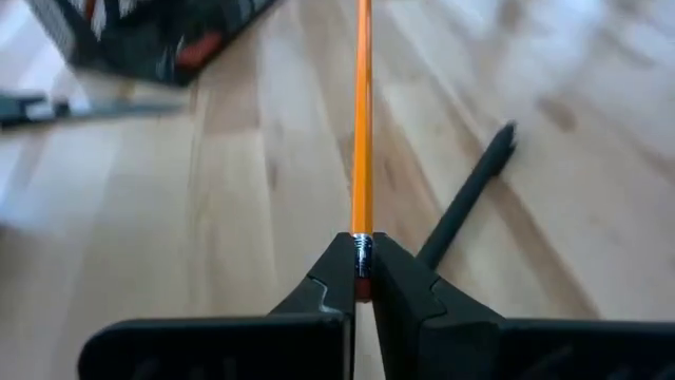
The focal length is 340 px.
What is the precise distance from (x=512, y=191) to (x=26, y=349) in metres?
0.235

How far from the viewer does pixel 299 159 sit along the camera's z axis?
20.4 cm

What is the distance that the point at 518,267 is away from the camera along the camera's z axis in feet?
0.518

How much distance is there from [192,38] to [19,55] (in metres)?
0.152

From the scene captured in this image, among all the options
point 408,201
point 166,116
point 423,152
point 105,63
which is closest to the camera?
point 408,201

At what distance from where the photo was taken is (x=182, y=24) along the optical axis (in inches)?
10.82

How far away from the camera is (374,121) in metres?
0.225

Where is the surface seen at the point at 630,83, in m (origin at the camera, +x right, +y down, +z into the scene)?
(0.216, -0.081, 0.251)

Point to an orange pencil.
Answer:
(363, 116)

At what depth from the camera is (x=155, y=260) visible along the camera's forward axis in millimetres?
162

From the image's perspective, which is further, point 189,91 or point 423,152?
point 189,91

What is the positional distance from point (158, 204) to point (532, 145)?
221 millimetres

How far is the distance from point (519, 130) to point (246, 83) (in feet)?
0.635

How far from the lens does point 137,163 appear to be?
0.665 ft

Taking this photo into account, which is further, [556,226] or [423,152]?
[423,152]

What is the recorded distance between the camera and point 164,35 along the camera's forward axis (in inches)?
10.51

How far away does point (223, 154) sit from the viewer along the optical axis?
0.679ft

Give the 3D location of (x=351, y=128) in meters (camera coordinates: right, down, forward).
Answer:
(0.008, -0.042, 0.221)
